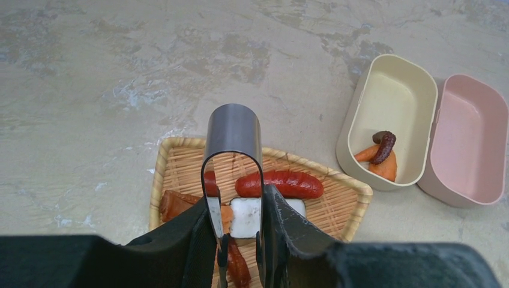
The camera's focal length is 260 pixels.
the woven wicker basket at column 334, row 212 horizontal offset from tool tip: Right: 0.09 meters
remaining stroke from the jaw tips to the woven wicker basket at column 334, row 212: 0.05 meters
